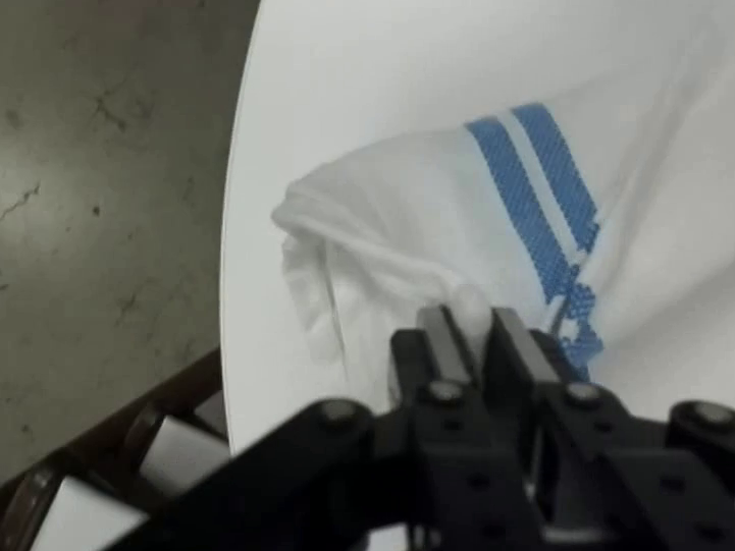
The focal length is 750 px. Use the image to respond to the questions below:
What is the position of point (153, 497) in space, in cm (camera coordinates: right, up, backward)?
(-19.4, -20.1, -66.7)

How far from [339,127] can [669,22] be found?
12.9 cm

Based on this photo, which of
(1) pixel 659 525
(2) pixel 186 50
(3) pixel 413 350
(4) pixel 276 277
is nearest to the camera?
(1) pixel 659 525

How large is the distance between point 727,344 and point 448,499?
0.732 feet

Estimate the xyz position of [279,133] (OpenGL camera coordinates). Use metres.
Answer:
(-0.038, 0.061, -0.322)

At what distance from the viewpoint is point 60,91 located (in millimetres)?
1233

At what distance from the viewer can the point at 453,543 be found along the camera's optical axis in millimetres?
88

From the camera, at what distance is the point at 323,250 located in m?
0.20

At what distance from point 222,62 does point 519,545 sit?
1135 millimetres

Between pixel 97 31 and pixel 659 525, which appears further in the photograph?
pixel 97 31

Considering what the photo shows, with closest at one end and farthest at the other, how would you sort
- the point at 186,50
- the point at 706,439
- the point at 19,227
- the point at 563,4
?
the point at 706,439
the point at 563,4
the point at 186,50
the point at 19,227

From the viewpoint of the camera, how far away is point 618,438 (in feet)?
0.39

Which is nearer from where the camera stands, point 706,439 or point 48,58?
point 706,439

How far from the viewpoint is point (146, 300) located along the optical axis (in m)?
1.22

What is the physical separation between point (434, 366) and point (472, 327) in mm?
26

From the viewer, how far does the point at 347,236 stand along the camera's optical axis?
0.601 feet

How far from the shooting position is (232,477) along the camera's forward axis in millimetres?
103

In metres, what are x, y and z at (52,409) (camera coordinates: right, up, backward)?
(-0.561, -0.240, -1.303)

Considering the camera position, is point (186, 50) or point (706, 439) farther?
point (186, 50)

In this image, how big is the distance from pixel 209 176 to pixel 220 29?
0.739ft

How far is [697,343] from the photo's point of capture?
28.5cm

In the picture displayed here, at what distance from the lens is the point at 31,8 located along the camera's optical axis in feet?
4.06

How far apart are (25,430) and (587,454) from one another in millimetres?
1403
